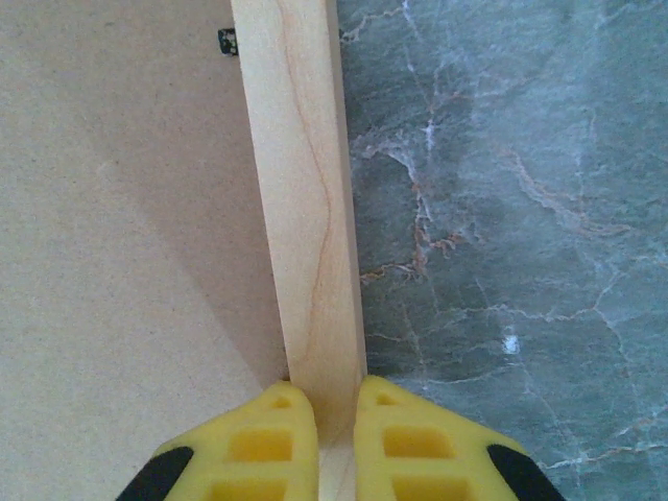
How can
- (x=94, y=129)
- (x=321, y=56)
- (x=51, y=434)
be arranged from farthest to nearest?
(x=51, y=434) → (x=94, y=129) → (x=321, y=56)

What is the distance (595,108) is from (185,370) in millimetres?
111

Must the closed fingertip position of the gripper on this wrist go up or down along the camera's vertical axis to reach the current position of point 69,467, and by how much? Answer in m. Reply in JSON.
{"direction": "down", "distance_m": 0.034}

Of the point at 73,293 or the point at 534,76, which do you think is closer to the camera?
the point at 534,76

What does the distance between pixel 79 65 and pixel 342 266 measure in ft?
0.228

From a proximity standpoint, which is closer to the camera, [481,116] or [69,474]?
[481,116]

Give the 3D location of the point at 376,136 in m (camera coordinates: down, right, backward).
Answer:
(-0.022, 0.008, -0.082)

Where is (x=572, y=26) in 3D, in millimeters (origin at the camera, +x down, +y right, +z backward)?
(-39, 41, -71)

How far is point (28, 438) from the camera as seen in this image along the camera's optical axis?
126mm

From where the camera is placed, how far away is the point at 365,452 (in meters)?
0.062

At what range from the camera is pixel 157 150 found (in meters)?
0.088

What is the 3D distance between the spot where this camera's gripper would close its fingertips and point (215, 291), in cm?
3.9

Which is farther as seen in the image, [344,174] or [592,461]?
[592,461]

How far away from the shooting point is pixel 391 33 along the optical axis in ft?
0.247

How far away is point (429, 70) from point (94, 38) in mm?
68

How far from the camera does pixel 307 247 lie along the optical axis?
0.261 ft

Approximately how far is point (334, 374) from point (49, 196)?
0.257ft

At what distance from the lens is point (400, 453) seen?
2.83 inches

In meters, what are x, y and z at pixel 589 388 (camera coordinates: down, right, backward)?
(0.033, 0.059, -0.095)

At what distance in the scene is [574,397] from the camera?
3.80 inches

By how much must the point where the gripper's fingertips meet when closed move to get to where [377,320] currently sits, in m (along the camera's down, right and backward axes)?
(-0.018, 0.009, -0.003)

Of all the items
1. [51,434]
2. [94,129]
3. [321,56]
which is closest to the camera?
[321,56]

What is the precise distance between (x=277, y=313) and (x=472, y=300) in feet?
0.150

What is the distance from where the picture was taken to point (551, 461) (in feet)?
0.341

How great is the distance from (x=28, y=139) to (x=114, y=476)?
10.3cm

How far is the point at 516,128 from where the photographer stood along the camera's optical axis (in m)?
0.078

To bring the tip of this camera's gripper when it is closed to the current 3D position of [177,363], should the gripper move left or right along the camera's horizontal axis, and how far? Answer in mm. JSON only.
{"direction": "left", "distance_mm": 43}
